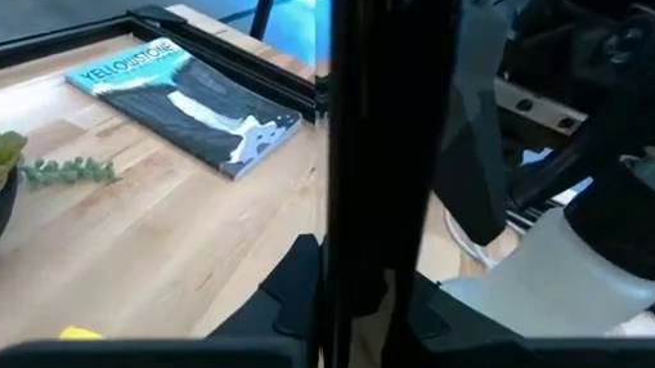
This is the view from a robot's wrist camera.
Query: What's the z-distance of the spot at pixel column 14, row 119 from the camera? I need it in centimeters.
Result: Roughly 36.2 centimeters.
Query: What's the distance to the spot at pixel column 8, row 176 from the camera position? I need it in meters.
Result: That's 0.241 meters.
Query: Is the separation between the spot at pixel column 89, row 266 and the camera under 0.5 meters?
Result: yep
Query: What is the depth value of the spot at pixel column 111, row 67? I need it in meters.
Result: Estimated at 0.474 meters.
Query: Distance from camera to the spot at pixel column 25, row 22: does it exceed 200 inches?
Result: nope
